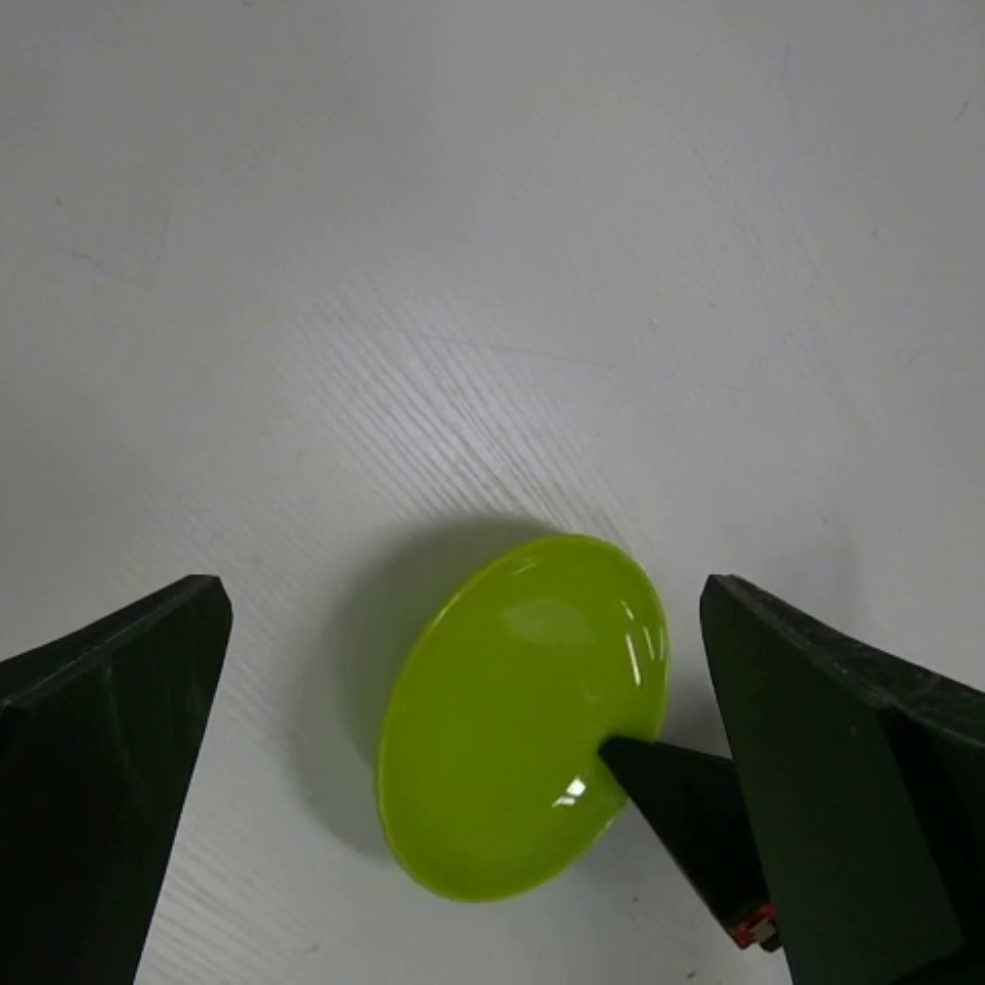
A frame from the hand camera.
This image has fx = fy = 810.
How long is the green plate physically in metres? -> Roughly 0.155 metres.
